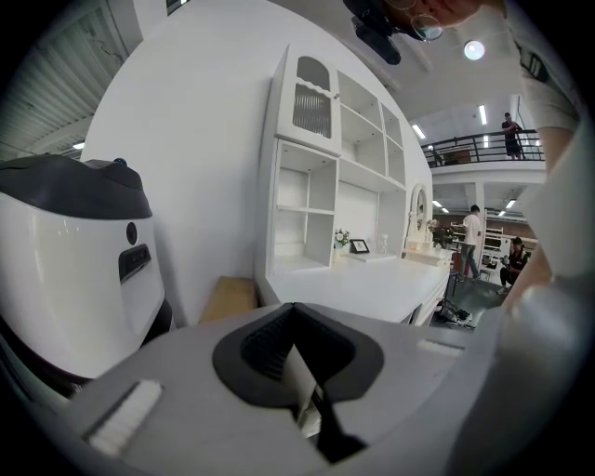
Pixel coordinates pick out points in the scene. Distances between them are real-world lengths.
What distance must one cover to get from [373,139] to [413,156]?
1314 millimetres

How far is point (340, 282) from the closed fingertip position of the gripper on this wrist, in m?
0.421

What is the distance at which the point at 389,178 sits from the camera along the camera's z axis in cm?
74.9

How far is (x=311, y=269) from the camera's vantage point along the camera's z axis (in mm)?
570

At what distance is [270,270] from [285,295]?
141 mm

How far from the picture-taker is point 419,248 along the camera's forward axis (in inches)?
51.64

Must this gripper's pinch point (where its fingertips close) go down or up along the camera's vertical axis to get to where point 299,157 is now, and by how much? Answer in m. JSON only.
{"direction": "up", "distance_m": 0.397}

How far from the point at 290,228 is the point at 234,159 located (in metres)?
0.449

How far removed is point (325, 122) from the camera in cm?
49.9

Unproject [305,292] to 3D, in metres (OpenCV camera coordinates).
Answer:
(0.031, 0.168, 0.399)

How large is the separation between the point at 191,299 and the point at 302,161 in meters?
0.881

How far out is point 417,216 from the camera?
1574mm

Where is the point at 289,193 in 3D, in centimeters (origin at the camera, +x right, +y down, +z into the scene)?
(-2.8, -22.7, 73.9)

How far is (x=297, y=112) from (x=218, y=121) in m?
0.407

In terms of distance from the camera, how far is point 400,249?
3.002 feet

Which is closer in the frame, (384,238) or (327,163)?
(327,163)

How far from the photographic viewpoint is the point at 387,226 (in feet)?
3.324

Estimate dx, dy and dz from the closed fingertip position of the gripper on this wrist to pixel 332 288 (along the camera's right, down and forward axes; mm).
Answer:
(114, 119, 323)

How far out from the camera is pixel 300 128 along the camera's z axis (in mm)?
455

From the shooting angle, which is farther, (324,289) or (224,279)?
(224,279)

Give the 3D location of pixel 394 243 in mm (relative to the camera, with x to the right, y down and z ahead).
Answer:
(772, 57, 954)

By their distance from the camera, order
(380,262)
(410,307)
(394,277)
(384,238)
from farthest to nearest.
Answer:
1. (384,238)
2. (380,262)
3. (394,277)
4. (410,307)

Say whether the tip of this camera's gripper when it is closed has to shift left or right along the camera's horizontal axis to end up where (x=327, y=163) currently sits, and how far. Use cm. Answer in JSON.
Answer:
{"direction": "right", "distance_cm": 14.4}

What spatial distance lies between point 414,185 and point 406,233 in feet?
2.164

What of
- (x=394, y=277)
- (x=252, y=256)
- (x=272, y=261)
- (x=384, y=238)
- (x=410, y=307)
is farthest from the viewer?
(x=384, y=238)

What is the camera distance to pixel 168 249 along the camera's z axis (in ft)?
1.728

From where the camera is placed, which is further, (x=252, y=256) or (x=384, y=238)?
(x=384, y=238)
